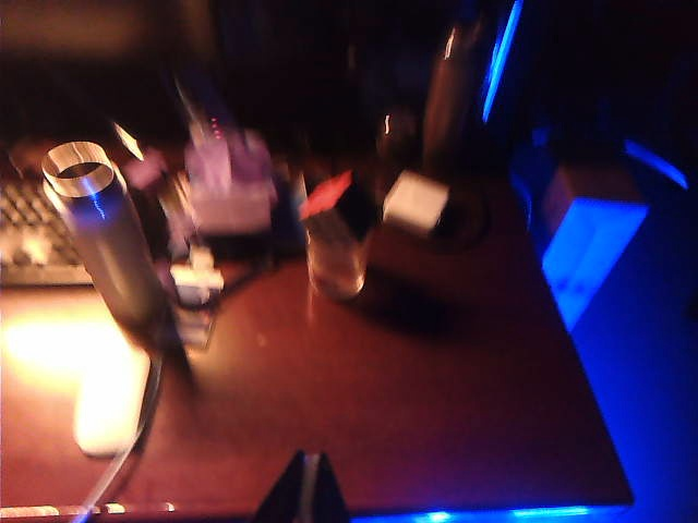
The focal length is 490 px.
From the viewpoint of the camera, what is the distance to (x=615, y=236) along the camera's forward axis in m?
0.788

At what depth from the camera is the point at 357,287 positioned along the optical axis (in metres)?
0.631

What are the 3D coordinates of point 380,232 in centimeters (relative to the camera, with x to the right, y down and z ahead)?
(3.2, -4.4, 71.6)

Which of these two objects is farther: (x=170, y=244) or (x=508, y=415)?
(x=170, y=244)

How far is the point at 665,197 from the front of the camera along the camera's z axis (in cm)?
209.0

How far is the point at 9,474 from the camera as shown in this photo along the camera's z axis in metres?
0.470

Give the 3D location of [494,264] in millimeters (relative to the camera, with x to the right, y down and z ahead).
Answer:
(190, 2, 689)

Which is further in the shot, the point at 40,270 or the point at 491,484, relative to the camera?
the point at 40,270

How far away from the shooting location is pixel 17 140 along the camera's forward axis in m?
0.764

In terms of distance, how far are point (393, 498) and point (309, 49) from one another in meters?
0.790

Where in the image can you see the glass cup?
(336,265)

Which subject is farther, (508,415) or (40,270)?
(40,270)

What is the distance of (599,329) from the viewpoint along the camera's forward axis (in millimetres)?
1626

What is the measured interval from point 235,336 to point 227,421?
0.105 meters

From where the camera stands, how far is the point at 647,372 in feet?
5.034

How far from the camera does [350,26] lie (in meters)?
0.901

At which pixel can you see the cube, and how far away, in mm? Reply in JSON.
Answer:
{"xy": [339, 208], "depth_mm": 533}

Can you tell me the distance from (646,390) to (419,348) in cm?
122.7

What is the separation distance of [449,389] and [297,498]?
0.500 m
